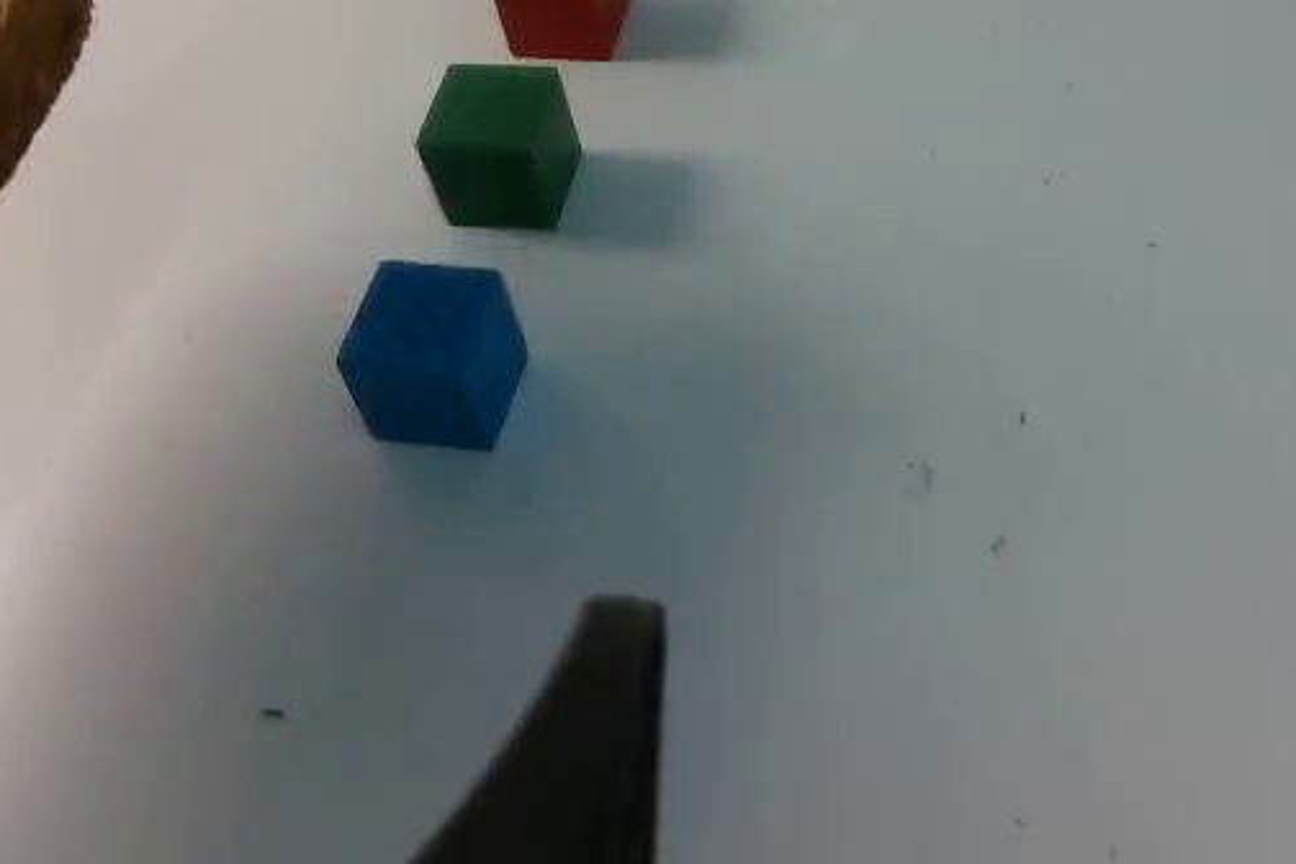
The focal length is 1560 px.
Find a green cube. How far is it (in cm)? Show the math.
Pixel: (500, 150)
Endpoints: (417, 146), (579, 146)
Span in the image = 579 - 417 = 162 px
Real span: about 7.1 cm
Distance = focal length * real span / span in the image = 1560 * 7.1 / 162 = 68.4 cm
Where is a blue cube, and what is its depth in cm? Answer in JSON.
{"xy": [430, 361], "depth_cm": 55.5}
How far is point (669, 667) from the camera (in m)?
0.520
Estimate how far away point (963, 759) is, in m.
0.486
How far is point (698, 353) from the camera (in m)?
0.604
